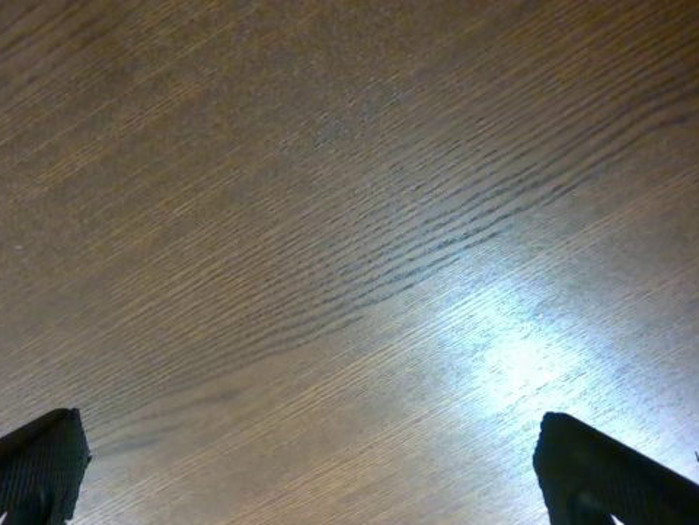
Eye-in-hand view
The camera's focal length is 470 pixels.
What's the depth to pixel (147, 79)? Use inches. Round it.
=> 7 inches
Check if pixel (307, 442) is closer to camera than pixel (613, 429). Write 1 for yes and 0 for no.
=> 1
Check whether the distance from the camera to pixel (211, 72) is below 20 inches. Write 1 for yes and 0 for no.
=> 1
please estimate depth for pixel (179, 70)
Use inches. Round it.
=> 8 inches
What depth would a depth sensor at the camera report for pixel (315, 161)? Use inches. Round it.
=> 9 inches
